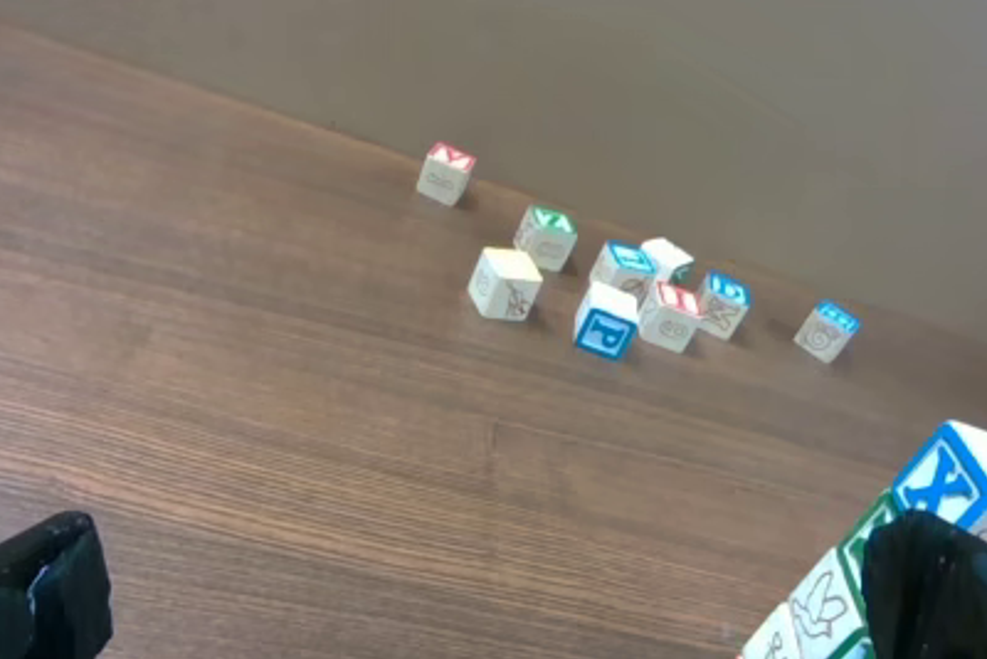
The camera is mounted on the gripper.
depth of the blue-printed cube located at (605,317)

Roughly 46.9 centimeters

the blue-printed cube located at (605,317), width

Roughly 3.7 centimeters

